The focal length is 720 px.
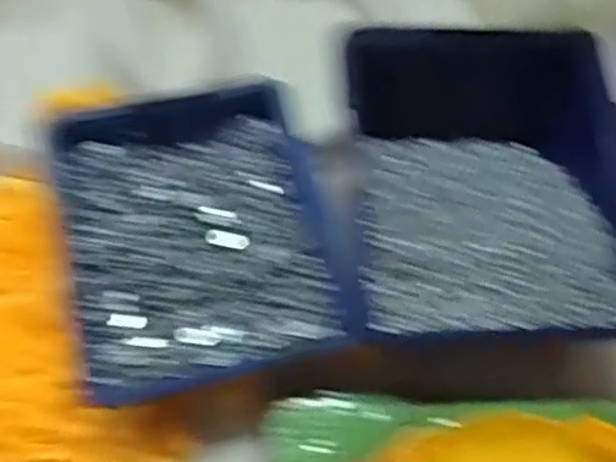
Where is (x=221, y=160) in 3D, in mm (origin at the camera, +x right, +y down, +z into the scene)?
(-43, -35, 353)

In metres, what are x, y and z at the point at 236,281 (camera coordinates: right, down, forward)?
(-0.033, 0.023, 0.329)

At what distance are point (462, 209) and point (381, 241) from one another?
48 mm

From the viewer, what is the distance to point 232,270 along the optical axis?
1.086ft

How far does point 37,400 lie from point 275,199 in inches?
5.52

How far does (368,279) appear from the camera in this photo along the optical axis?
1.063ft

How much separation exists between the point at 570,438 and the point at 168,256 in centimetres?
19.3

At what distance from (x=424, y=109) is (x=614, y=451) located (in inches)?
9.35

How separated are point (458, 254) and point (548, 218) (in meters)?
0.053

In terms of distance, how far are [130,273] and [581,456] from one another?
0.210m

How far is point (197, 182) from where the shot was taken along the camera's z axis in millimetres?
348

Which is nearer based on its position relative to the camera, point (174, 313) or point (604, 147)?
point (174, 313)

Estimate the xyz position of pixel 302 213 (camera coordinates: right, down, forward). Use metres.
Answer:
(-0.003, -0.008, 0.340)

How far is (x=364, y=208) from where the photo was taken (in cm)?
34.2

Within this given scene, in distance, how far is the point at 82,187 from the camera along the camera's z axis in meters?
0.332

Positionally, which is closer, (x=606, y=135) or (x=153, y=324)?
(x=153, y=324)

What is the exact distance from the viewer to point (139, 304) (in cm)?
31.8

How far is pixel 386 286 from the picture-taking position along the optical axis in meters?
0.324

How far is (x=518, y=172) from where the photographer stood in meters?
0.382

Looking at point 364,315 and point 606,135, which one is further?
point 606,135

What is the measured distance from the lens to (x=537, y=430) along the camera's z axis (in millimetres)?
305
